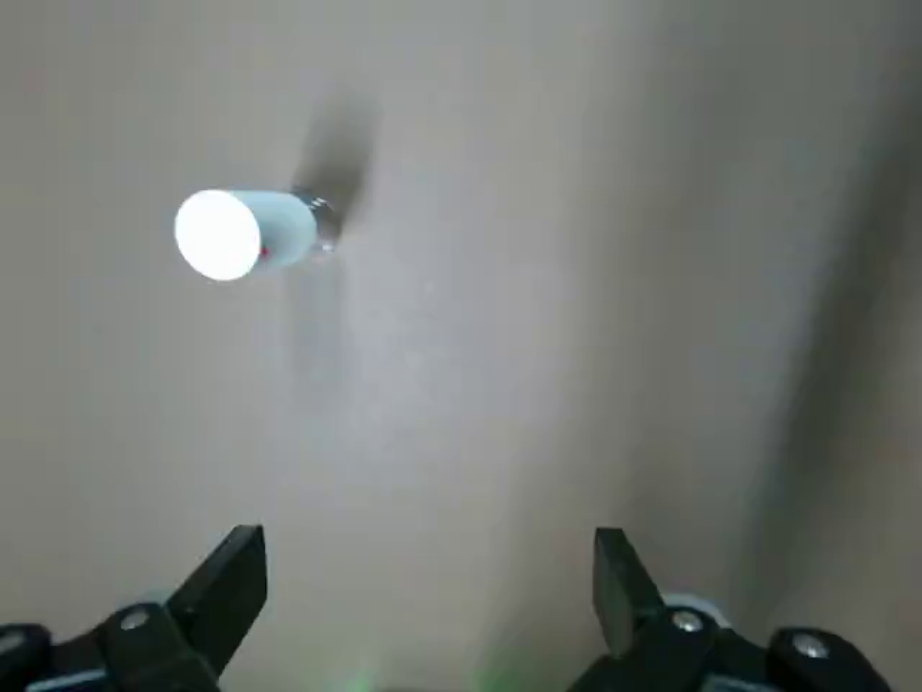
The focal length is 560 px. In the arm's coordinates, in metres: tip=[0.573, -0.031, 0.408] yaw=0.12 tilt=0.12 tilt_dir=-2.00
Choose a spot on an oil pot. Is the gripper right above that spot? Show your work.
Oil pot: pixel (236, 234)
Going straight down, the gripper lands at: (488, 310)
Error right in the picture ~ -0.161 m
Error up in the picture ~ 0.079 m
Picture right, in the arm's axes = (cos(yaw), sin(yaw)) = (cos(0.12), sin(0.12)) = (0.993, 0.120)
Picture up, in the arm's axes = (-sin(yaw), cos(yaw)) = (-0.120, 0.993)
Move = error right * picture right + error up * picture up = -0.161 * (0.993, 0.120) + 0.079 * (-0.120, 0.993) = (-0.169, 0.059) m
Goal = tip + move = (0.573, -0.031) + (-0.169, 0.059) = (0.404, 0.028) m
Distance to move = sqrt((-0.169)**2 + 0.059**2) = 0.179 m
Lined up (within 0.02 m)? 0.179 >= 0.02, so no
